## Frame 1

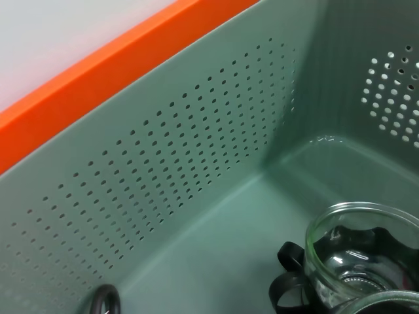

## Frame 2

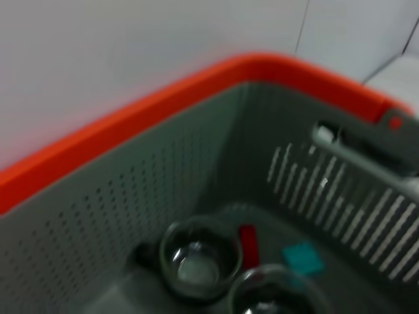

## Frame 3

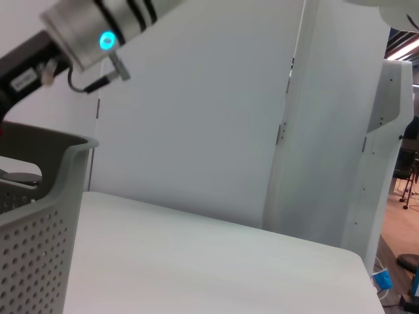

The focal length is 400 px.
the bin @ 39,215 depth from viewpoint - 29 centimeters
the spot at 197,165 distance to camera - 85 centimeters
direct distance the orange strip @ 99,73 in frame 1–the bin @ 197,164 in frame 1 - 12 centimeters
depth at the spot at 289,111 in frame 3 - 82 centimeters
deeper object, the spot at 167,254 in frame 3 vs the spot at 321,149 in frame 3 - the spot at 321,149 in frame 3
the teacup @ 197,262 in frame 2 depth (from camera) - 40 centimeters
